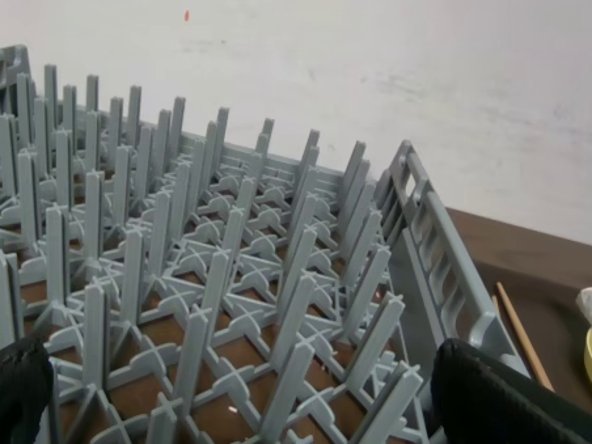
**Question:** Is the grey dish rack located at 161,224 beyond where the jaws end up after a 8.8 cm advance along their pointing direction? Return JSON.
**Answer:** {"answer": true}

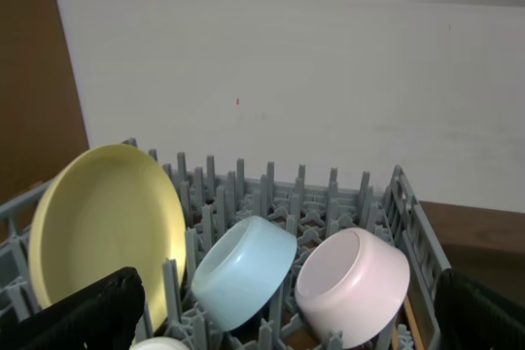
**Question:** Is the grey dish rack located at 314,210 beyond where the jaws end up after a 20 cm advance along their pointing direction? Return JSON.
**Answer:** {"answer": true}

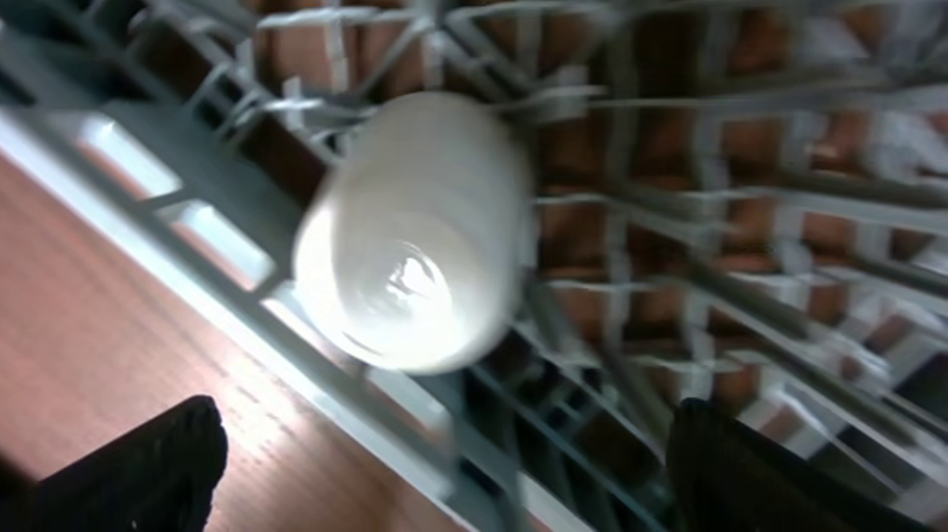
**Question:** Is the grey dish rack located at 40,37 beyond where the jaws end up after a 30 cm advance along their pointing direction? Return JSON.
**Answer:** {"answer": false}

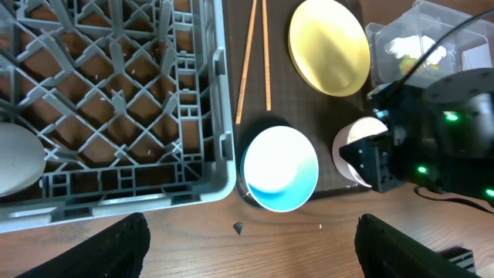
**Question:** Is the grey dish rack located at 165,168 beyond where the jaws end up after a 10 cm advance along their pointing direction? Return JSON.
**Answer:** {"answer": true}

